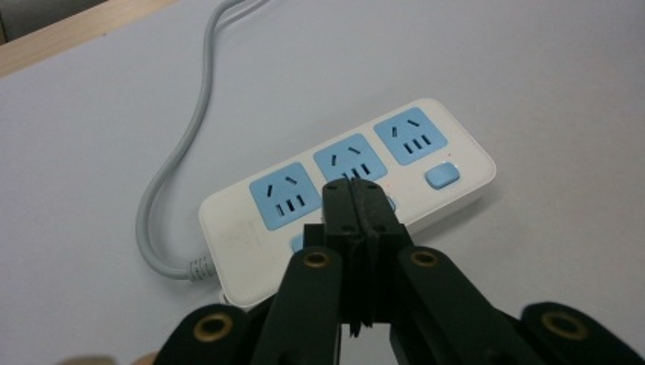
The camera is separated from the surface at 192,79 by 0.284 meters.
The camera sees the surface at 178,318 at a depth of 0.191 meters.
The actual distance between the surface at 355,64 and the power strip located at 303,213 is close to 0.156 meters.
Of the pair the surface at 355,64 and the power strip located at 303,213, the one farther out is the surface at 355,64.
